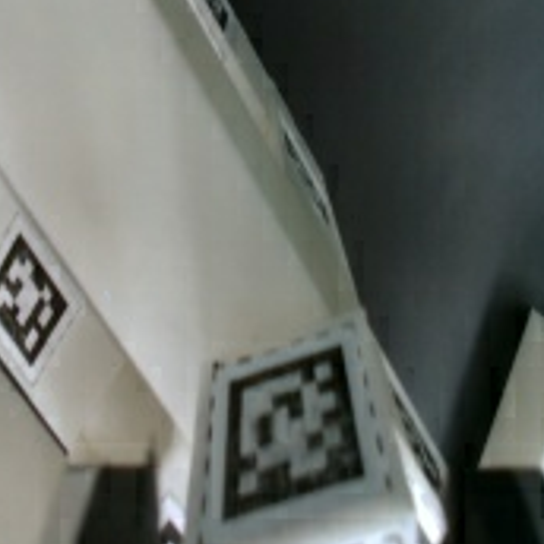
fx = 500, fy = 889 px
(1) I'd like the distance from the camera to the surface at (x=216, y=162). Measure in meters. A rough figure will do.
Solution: Maybe 0.08 m.
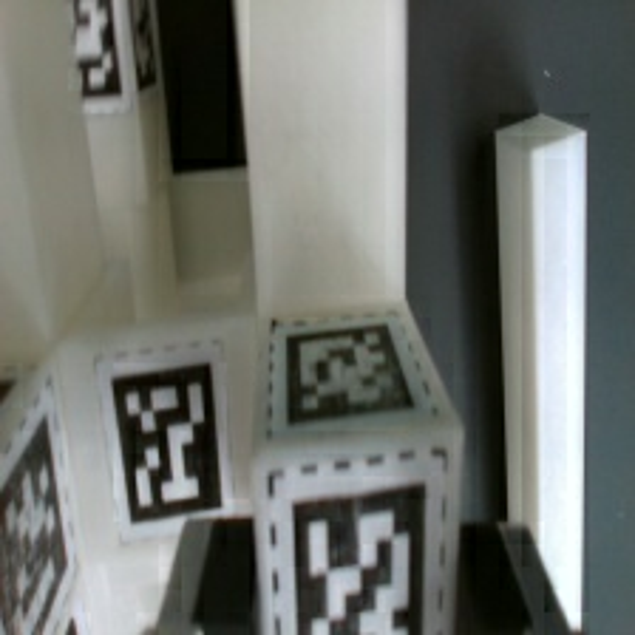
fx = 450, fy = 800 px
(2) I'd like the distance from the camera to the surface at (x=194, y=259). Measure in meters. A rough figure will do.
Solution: Maybe 0.15 m.
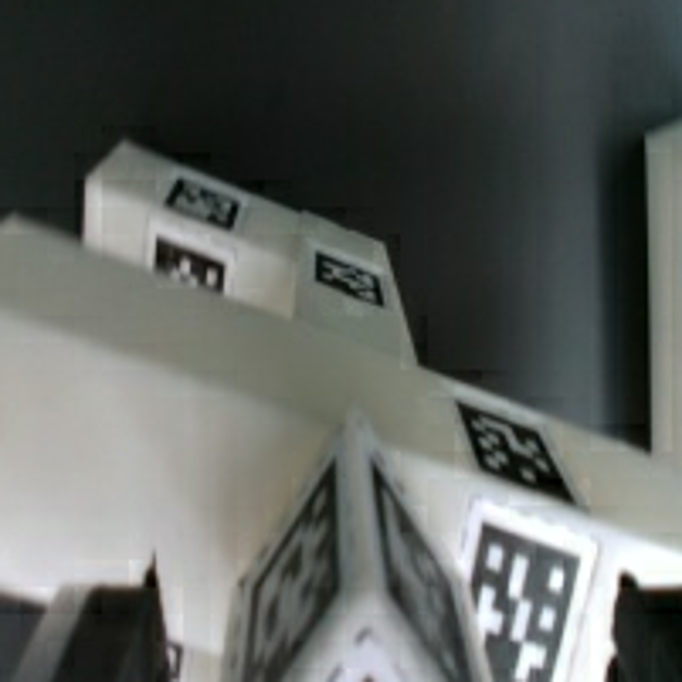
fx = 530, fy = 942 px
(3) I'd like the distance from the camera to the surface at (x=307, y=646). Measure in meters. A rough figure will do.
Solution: Maybe 0.06 m.
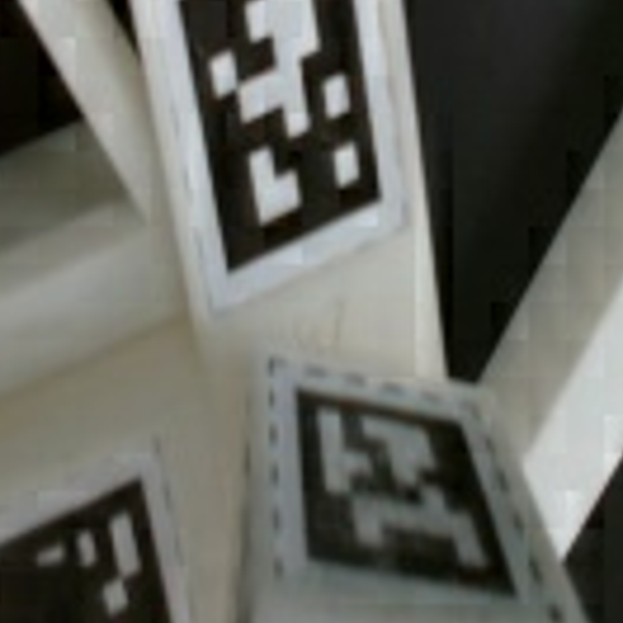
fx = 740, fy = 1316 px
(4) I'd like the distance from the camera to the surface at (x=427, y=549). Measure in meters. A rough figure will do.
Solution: Maybe 0.07 m.
